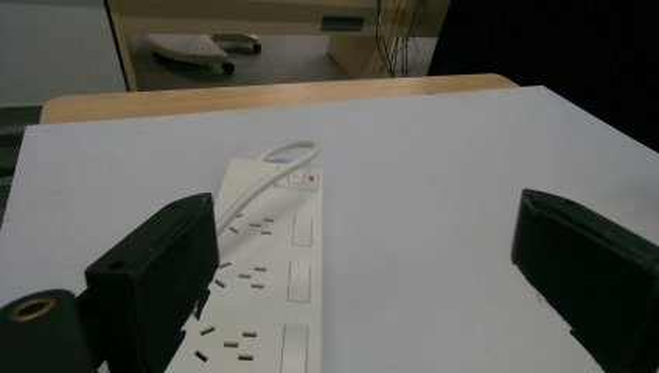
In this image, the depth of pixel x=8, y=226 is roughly 24.5 cm.
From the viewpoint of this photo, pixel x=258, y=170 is 29.8 cm away.
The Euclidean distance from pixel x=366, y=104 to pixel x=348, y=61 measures 166.2 cm.
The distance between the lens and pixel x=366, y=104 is 47.9 cm.
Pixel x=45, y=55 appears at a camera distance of 117.5 cm.
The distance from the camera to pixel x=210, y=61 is 180.5 cm.
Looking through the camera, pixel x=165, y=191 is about 29.4 cm away.
